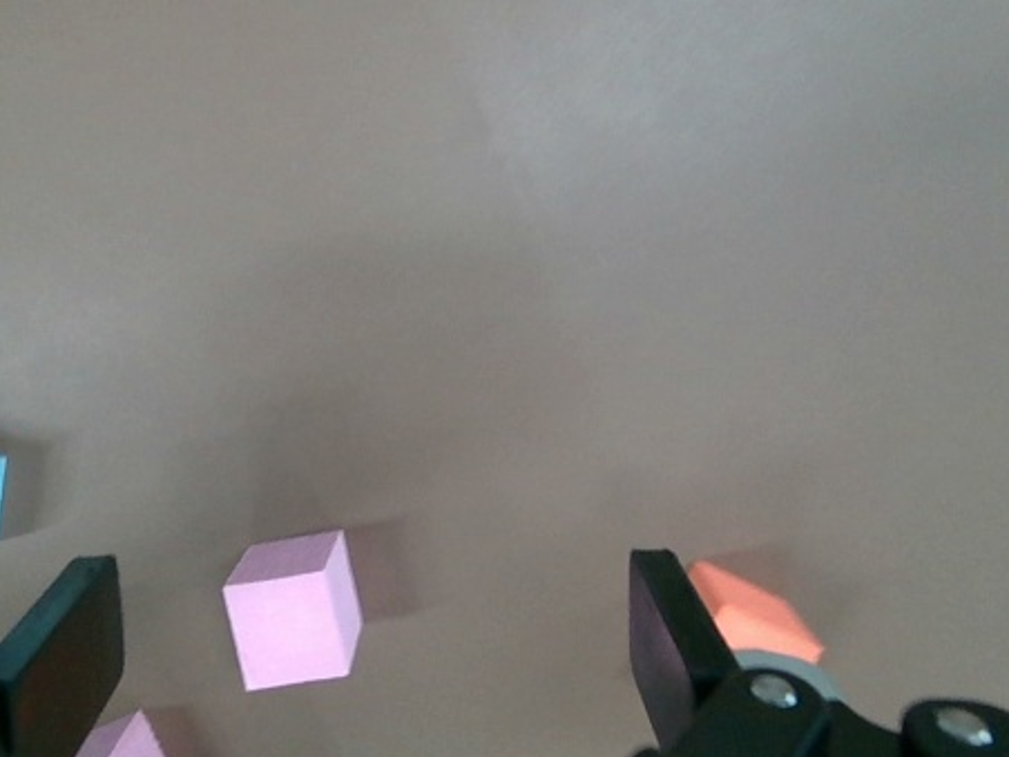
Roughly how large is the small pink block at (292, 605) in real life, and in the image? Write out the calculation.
Physical size ≈ 8.1 cm
Edge pixels: (279, 540), (307, 680)
Size in the image = √((307 - 279)² + (680 - 540)²) = 143 px
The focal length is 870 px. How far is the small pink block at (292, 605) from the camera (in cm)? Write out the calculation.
Distance = focal length × physical size / size in the image = 870 × 8.1 / 143 = 49.3 cm
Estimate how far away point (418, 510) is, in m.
0.54
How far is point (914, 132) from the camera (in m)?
0.50
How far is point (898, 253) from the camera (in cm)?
50.5
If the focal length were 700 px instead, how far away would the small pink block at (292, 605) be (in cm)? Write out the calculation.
Distance = focal length × physical size / size in the image = 700 × 8.1 / 143 = 39.7 cm
